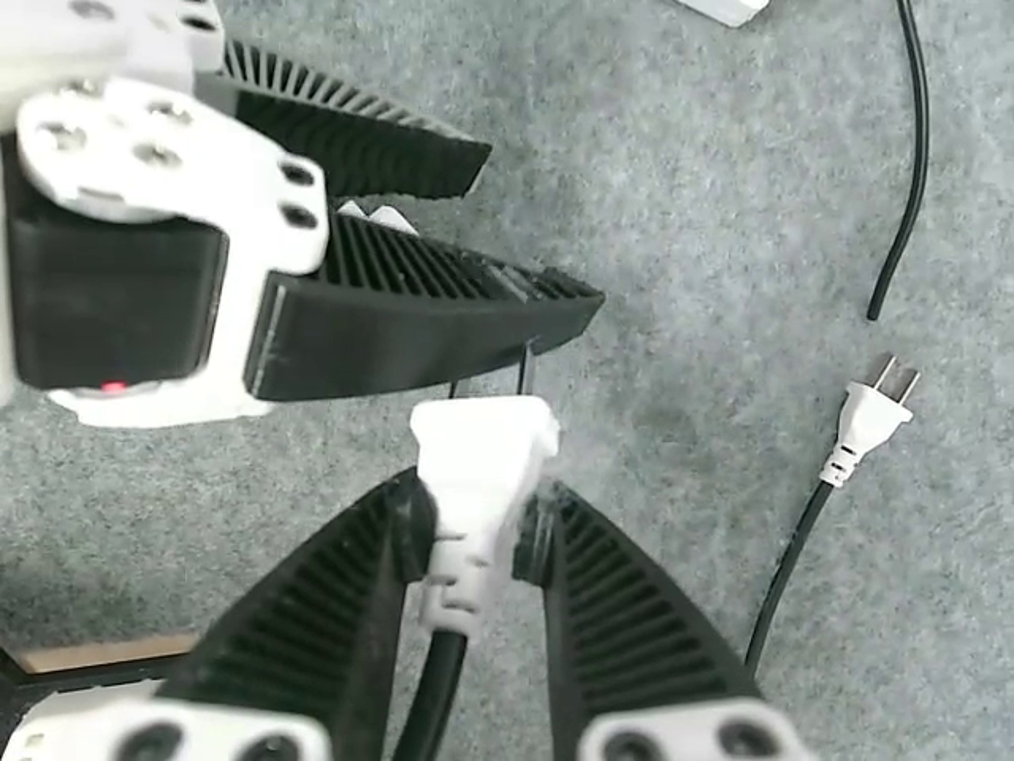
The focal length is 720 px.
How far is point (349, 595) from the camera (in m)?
0.099
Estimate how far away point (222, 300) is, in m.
0.095
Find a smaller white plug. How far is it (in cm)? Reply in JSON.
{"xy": [875, 413], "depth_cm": 27.7}
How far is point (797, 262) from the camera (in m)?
0.281
